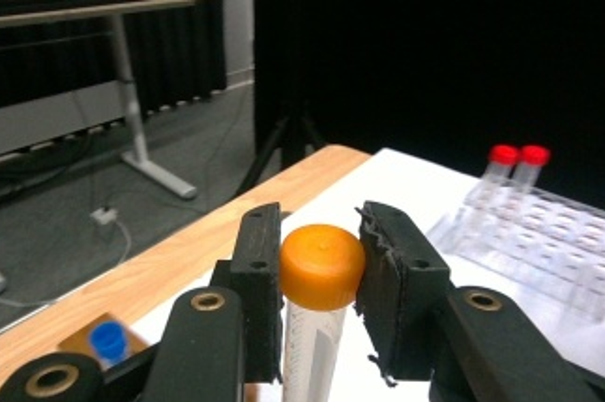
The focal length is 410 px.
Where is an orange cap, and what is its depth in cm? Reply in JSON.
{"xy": [323, 257], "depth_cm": 8.8}
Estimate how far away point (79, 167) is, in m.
1.841
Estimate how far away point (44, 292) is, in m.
1.233
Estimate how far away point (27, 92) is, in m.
1.754
